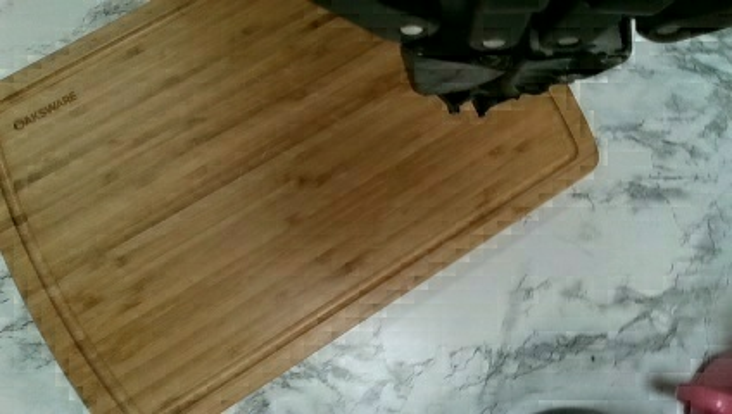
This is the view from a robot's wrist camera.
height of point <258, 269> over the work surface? 1.5 centimeters
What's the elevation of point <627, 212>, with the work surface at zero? 0.0 centimeters
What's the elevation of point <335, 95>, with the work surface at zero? 1.6 centimeters
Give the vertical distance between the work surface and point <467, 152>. 1.7 centimeters
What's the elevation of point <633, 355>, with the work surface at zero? 0.0 centimeters
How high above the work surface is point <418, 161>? 1.7 centimeters
